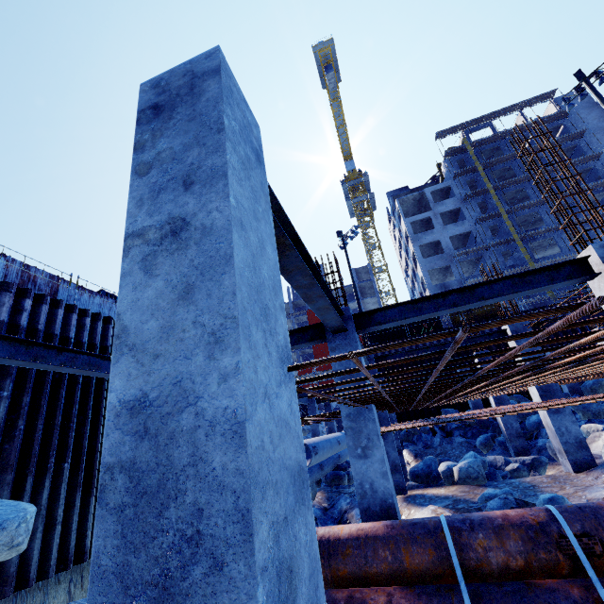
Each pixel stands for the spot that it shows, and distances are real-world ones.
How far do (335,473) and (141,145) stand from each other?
13122 millimetres

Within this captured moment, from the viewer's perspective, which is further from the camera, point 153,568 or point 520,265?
point 520,265

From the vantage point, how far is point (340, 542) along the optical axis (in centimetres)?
406

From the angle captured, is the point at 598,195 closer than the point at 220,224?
No

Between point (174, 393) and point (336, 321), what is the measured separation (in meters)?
4.50

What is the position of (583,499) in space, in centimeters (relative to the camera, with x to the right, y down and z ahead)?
(579, 406, 621)

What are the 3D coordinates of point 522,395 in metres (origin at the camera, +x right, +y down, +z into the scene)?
(13.54, 5.77, 18.56)

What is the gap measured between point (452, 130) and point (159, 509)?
56.5 meters

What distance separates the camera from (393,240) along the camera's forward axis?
62719 mm

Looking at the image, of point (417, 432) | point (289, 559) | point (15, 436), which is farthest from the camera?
point (417, 432)

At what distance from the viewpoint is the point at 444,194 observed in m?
45.8

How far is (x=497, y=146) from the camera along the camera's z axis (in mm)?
42875

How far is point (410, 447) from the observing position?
1742 cm

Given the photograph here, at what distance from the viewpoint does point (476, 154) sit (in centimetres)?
4372

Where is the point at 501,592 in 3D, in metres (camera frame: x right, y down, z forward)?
(2.18, 3.17, 3.30)

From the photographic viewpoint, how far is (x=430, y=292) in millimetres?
38938

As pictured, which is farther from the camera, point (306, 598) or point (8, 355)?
point (8, 355)

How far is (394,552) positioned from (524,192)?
169 ft

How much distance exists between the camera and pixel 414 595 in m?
3.49

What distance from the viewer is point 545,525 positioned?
3521 mm

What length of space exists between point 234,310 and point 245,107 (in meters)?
1.73

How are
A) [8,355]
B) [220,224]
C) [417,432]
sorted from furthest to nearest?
[417,432] > [8,355] > [220,224]

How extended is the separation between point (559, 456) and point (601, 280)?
621 centimetres
